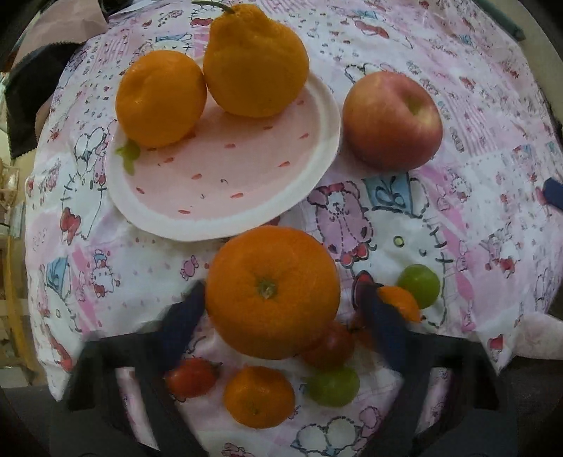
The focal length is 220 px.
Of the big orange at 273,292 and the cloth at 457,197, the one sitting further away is the cloth.
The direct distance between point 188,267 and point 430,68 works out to 36.9 cm.
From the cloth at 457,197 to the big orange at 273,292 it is 19.1 cm.
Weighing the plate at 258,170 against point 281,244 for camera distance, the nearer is point 281,244.
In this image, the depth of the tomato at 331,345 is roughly 11.4 cm.
